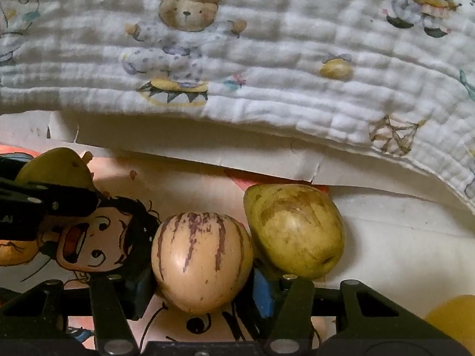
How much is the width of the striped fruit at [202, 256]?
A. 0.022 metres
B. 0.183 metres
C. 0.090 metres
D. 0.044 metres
D.
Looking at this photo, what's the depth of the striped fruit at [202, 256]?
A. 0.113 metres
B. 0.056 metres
A.
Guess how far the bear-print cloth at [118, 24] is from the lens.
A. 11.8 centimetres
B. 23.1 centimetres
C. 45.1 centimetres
A.
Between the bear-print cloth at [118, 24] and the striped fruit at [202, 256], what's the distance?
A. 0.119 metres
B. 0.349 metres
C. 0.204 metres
A.
